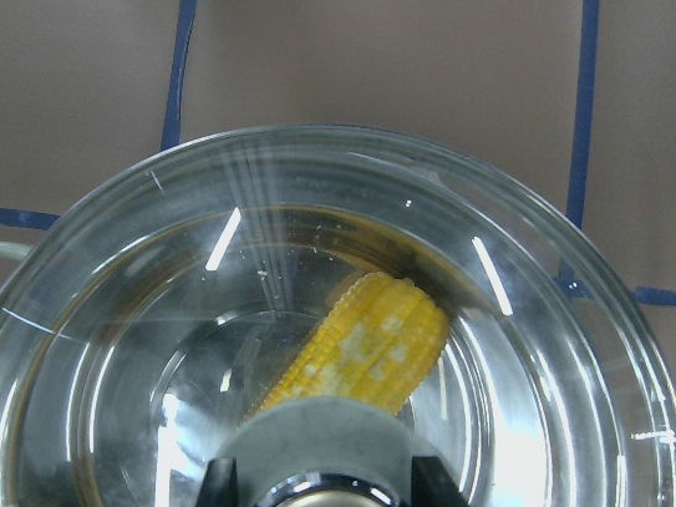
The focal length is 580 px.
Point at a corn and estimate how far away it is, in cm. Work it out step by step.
Pixel: (381, 339)
Endpoints: (316, 331), (406, 398)
Size in the image = sqrt((406 - 316)^2 + (398 - 331)^2) = 112 px
True size ≈ 4.8 cm
Depth = focal length * true size / size in the image = 580 * 4.8 / 112 = 24.9 cm
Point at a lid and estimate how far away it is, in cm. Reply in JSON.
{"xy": [132, 343], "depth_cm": 26.2}
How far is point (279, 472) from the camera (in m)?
0.15
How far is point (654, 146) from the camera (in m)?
0.34
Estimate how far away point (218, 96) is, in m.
0.34
